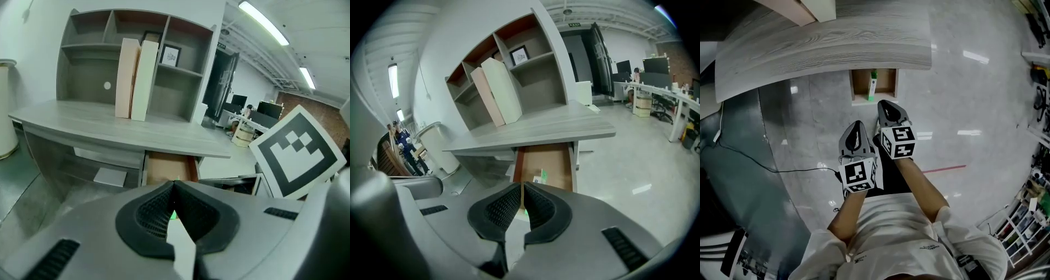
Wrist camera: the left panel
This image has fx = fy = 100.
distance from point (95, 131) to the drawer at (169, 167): 293 millimetres.
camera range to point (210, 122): 3529 millimetres.
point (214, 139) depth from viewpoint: 443 millimetres.
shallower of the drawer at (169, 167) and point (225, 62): The drawer at (169, 167).
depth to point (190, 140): 369 millimetres.
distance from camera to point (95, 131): 255 millimetres.
